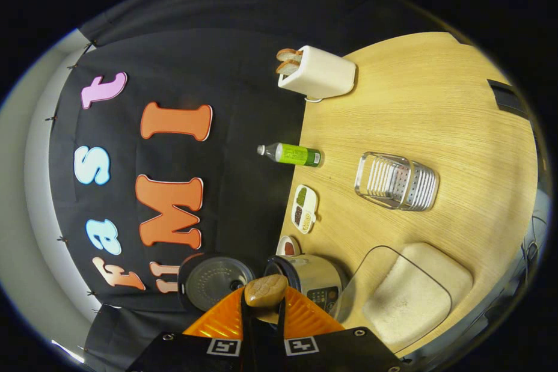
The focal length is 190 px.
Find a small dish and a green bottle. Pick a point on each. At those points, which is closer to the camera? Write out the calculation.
Small dish: pixel (287, 246), depth: about 78.4 cm
Green bottle: pixel (291, 154), depth: about 55.7 cm
Depths: 55.7 < 78.4
Closer to the camera: green bottle
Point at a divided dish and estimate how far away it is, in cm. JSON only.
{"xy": [303, 207], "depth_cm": 68.7}
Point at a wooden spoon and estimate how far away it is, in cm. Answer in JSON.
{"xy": [266, 289], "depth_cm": 11.4}
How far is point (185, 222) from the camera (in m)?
0.83
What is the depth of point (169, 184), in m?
0.76
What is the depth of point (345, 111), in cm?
46.5
